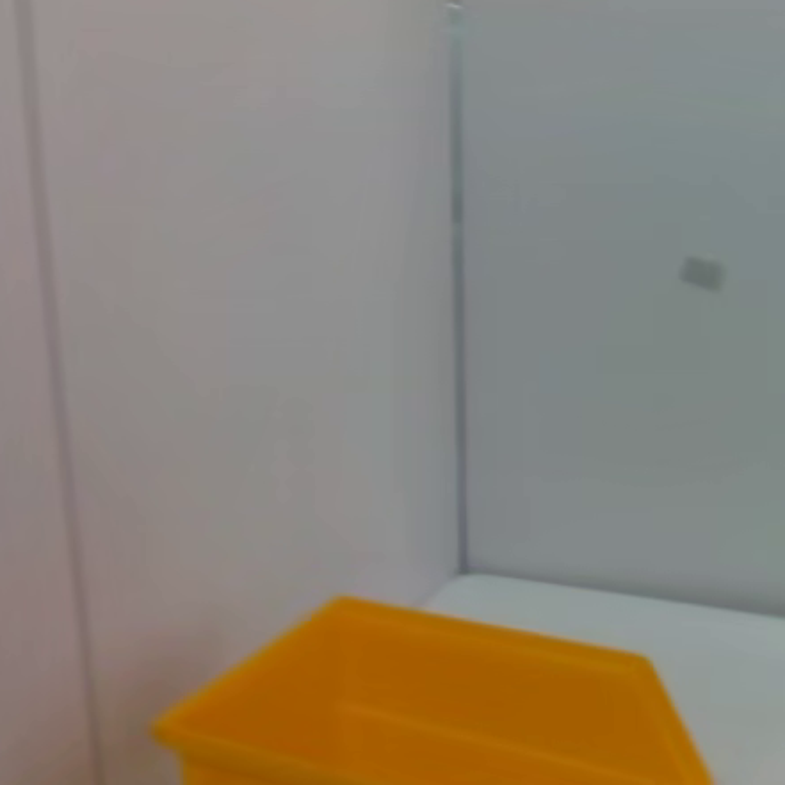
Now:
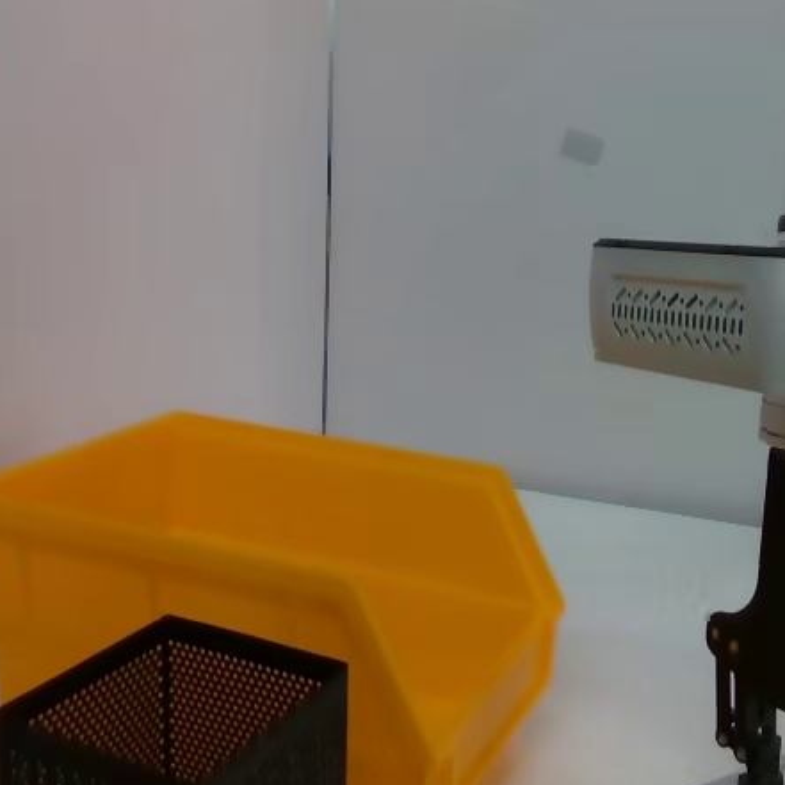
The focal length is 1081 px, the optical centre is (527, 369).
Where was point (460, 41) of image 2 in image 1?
[575, 179]
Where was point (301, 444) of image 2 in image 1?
[462, 631]
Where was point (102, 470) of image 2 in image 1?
[284, 671]
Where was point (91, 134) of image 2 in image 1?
[250, 337]
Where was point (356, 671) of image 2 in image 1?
out of view
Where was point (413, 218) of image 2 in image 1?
[540, 345]
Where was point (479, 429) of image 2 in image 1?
[615, 542]
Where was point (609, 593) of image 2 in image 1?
[758, 731]
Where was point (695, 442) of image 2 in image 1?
out of view
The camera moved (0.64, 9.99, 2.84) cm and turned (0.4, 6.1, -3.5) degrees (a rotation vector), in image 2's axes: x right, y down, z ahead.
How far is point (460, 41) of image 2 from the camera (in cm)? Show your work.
Same point in image 1: (575, 179)
Lens distortion: small
Corrected for the turn = (575, 179) rotated by (-0.4, -6.1, 3.5) degrees = (471, 186)
Disparity in y = 186 - 41 = 145 px
Pixels from centre = 186 - 369 = -183 px
Depth = (focal length * move down - pixels from centre * move ahead) / disparity = (1081 * 9.99 - (-183) * 2.84) / 145 = (10799.19 - (-519.72)) / 145 = 11318.91 / 145 = 78.1 cm
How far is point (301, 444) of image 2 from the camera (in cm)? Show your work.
Same point in image 1: (462, 631)
Lens distortion: small
Corrected for the turn = (462, 631) rotated by (-0.4, -6.1, 3.5) degrees = (329, 634)
Disparity in y = 634 - 444 = 190 px
Pixels from centre = 634 - 369 = 265 px
Depth = (focal length * move down - pixels from centre * move ahead) / disparity = (1081 * 9.99 - 265 * 2.84) / 190 = (10799.19 - 752.6) / 190 = 10046.59 / 190 = 52.9 cm
